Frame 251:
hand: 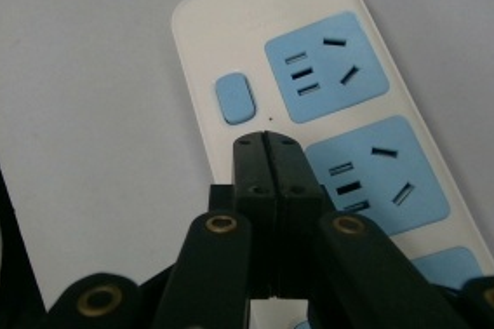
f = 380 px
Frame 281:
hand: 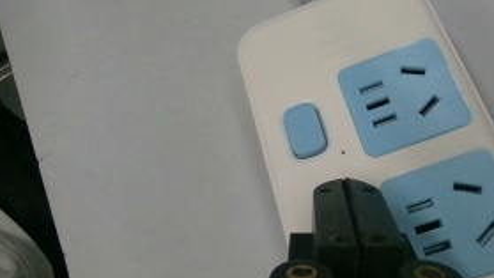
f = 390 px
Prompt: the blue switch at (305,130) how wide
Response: 0.012 meters

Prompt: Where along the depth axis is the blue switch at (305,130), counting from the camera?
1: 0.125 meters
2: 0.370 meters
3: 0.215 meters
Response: 1

